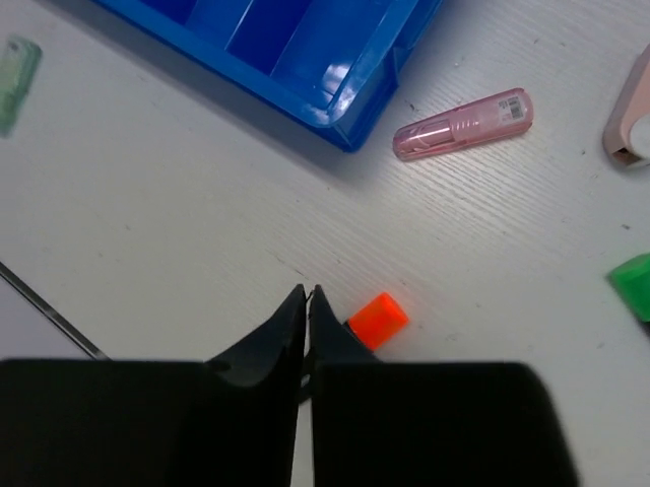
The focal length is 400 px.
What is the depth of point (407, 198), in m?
0.268
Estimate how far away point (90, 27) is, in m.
0.327
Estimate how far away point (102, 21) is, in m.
0.324
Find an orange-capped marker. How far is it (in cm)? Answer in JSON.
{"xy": [382, 319], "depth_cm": 25.9}
